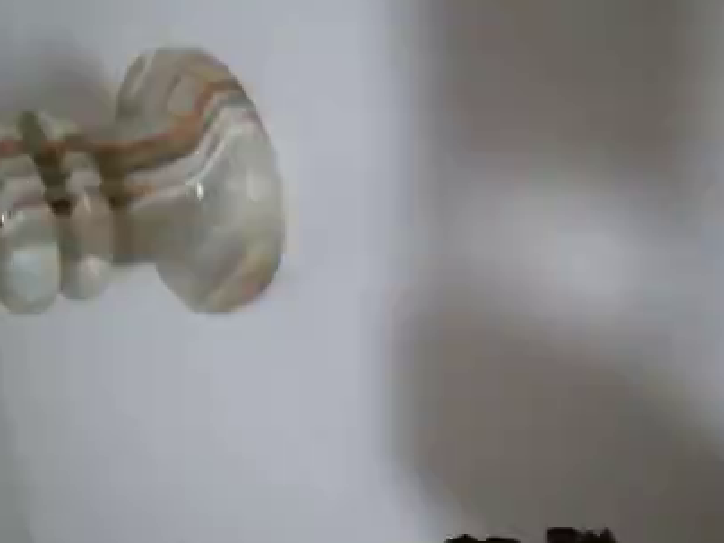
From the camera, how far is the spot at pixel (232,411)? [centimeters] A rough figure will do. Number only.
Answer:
19
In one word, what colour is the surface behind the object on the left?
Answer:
White
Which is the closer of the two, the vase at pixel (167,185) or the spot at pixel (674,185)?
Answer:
spot at pixel (674,185)
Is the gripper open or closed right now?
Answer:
Can't tell from this view
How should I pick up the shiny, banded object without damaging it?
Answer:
Grip it gently around its narrow neck and avoid knocking it, since it looks like polished stone that could chip.
